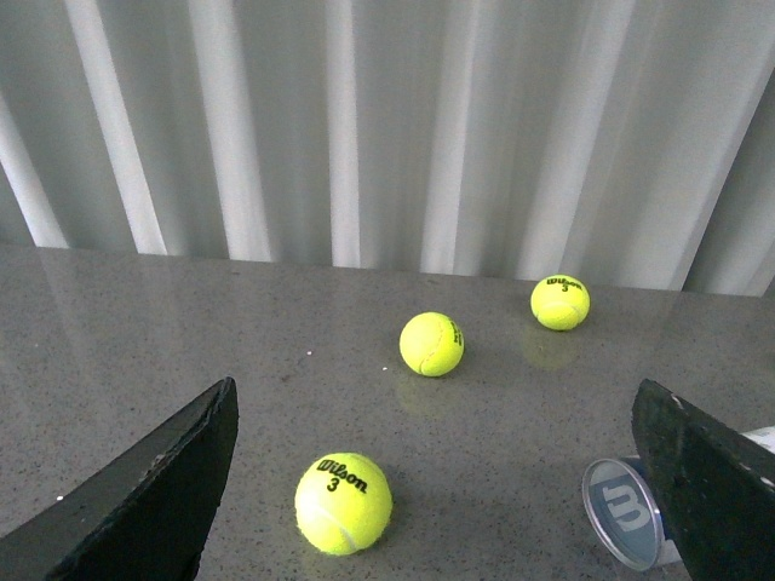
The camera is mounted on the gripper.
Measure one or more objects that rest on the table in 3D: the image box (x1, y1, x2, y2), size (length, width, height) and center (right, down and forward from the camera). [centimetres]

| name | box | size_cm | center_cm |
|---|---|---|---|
| yellow tennis ball | [294, 453, 392, 556] | [6.5, 4.8, 6.3] | [-3.0, 15.6, 33.3] |

